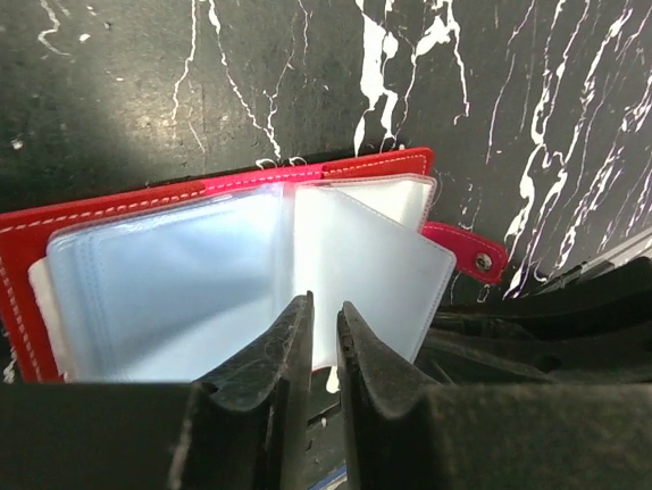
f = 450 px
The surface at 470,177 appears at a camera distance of 9.2 in.
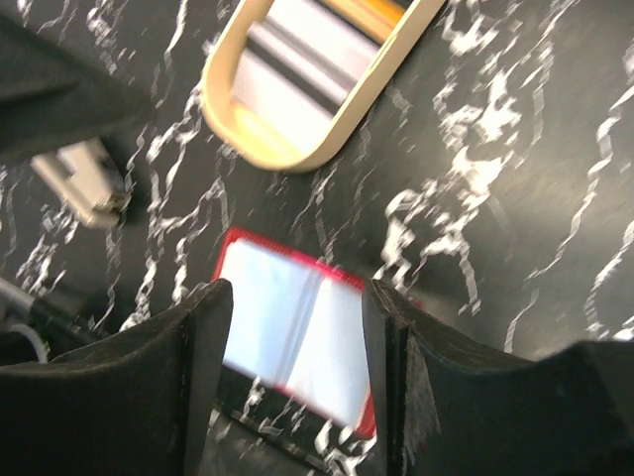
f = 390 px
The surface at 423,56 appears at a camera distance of 9.9 in.
